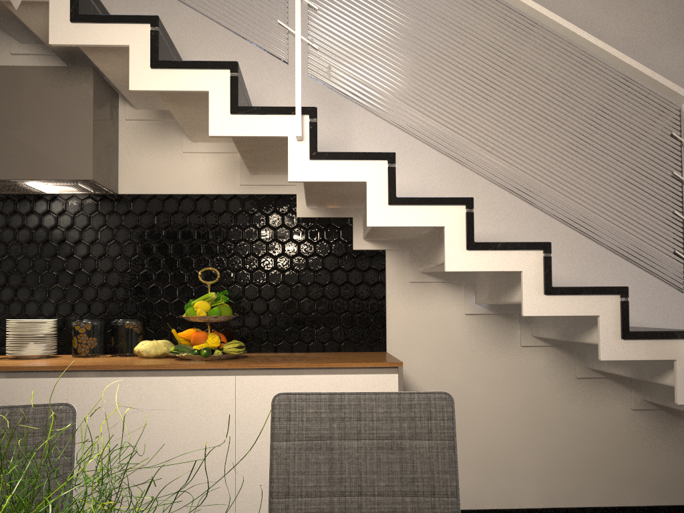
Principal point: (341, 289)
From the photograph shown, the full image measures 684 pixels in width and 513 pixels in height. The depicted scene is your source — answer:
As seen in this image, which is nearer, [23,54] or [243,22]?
[243,22]

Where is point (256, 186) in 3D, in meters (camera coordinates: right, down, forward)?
(-0.45, -0.54, 3.10)

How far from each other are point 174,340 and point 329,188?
45.7 inches

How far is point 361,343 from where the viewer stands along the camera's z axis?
308 cm

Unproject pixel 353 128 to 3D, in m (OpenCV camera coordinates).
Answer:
(0.06, -0.85, 3.13)

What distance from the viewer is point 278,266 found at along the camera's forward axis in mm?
3072

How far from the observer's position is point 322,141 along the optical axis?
10.2ft

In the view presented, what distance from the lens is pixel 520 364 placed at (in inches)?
123

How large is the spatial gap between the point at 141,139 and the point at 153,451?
1.61 meters

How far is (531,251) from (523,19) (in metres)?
0.87

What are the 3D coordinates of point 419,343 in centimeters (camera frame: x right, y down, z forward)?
(41, 29, 311)

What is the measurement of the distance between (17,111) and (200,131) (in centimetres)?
82

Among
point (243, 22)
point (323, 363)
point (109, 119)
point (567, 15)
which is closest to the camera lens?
point (243, 22)

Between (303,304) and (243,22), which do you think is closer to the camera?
(243,22)

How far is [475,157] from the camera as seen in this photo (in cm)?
219

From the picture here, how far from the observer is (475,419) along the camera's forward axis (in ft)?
10.2

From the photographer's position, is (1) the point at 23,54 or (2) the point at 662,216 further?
(1) the point at 23,54

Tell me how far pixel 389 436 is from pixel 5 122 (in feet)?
7.85

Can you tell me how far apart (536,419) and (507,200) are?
117 cm

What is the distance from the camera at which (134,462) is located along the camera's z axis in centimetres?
243

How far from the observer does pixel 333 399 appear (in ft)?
4.57

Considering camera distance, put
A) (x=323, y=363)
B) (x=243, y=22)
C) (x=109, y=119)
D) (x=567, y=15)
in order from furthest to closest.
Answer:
(x=567, y=15) → (x=109, y=119) → (x=323, y=363) → (x=243, y=22)

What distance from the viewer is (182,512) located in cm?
243
